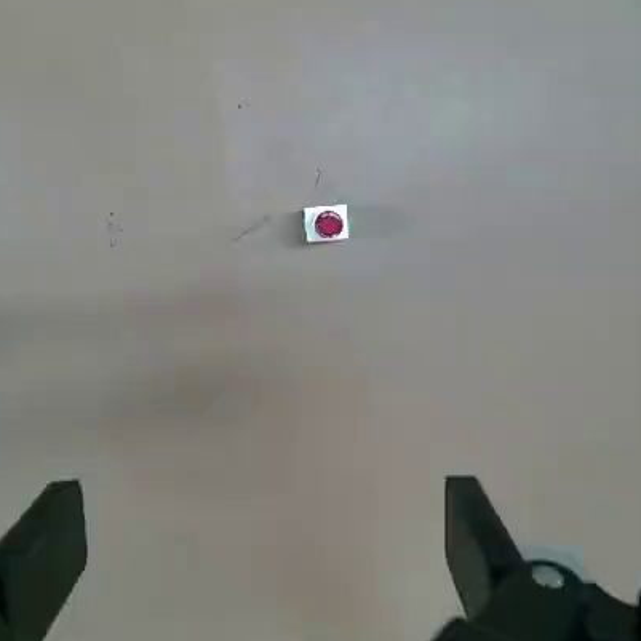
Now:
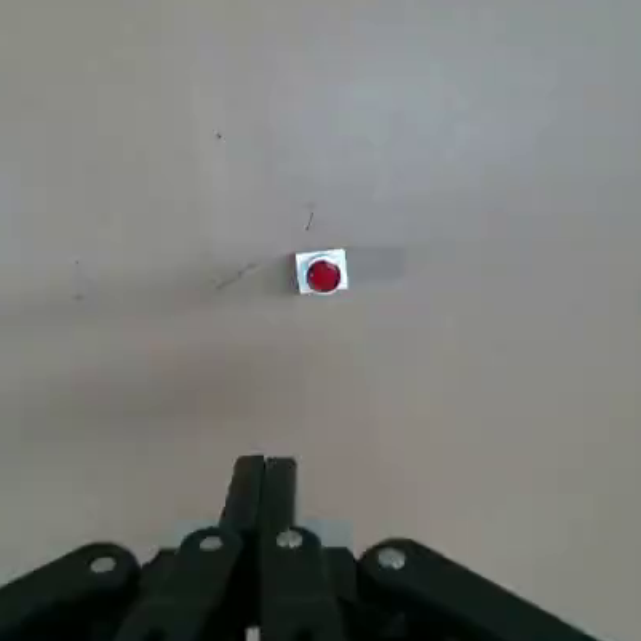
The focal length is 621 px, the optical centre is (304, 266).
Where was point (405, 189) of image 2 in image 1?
[401, 154]
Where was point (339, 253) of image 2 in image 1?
[342, 207]
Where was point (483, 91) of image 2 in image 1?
[471, 70]
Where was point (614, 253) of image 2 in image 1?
[582, 215]
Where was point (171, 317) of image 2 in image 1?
[194, 262]
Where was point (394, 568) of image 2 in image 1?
on the gripper
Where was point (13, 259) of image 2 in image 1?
[56, 208]
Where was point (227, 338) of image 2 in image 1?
[243, 282]
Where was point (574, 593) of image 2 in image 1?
[543, 517]
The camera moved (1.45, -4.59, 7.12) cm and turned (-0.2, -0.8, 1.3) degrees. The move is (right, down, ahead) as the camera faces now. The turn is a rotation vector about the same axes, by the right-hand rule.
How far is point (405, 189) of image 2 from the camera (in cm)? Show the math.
Same point in image 1: (401, 154)
Lens distortion: small
Without the rotation = (401, 154) rotated by (0.2, 0.8, -1.3) degrees = (407, 149)
Shift in y = 149 - 189 = -40 px
Pixels from centre = 149 - 266 = -117 px
Depth = (focal length × move down - pixels from centre × move ahead) / shift = (621 × (-4.59) - (-117) × 7.12) / (-40) = (-2850.39 - (-833.04)) / (-40) = -2017.35 / (-40) = 50.4 cm
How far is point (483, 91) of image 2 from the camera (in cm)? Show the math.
Same point in image 1: (471, 70)
Lens distortion: small
Without the rotation = (471, 70) rotated by (0.2, 0.8, -1.3) degrees = (476, 63)
Shift in y = 63 - 91 = -28 px
Pixels from centre = 63 - 266 = -203 px
Depth = (focal length × move down - pixels from centre × move ahead) / shift = (621 × (-4.59) - (-203) × 7.12) / (-28) = (-2850.39 - (-1445.36)) / (-28) = -1405.03 / (-28) = 50.2 cm
